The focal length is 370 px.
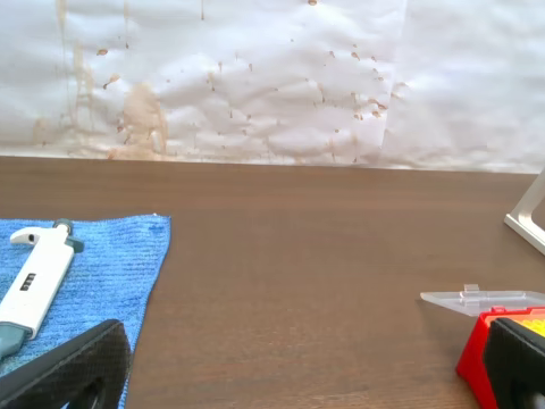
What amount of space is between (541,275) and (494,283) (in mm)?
71

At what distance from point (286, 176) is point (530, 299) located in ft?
1.206

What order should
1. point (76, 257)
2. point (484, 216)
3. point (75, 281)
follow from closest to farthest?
point (75, 281)
point (76, 257)
point (484, 216)

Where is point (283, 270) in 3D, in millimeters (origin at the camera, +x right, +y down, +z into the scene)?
(12, 71, 391)

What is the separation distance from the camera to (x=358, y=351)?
1.000 feet

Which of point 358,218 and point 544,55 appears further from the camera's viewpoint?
point 544,55

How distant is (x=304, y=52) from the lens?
560 mm

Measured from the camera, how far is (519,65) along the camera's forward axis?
1.967ft

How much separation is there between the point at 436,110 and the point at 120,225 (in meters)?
0.529

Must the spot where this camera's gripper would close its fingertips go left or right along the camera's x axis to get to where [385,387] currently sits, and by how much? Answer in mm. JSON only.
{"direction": "right", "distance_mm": 80}

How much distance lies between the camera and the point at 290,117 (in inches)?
23.68

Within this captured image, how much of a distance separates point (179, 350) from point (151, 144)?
38.9 cm

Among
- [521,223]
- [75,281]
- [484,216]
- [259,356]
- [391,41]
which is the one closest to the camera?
[259,356]

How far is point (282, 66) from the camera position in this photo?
56.7 centimetres

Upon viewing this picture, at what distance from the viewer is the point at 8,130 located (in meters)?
0.572

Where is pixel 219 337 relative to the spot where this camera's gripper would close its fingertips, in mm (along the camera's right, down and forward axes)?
(-51, 76, 215)

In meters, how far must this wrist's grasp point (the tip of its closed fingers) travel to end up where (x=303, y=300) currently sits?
0.266

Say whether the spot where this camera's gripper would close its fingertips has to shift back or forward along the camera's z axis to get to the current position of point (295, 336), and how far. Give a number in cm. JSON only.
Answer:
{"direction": "forward", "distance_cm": 22.0}

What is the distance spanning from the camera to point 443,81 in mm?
599

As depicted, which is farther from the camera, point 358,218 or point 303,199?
point 303,199

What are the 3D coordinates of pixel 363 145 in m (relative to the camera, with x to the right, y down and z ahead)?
(0.160, -0.102, 0.633)

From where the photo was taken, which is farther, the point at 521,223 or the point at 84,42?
the point at 84,42

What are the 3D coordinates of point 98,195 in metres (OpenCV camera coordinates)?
(-0.228, -0.011, 0.501)

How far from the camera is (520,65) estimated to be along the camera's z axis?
600 mm

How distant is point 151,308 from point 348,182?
36.7 centimetres

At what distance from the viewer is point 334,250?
1.403 feet

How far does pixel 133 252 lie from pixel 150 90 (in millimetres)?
281
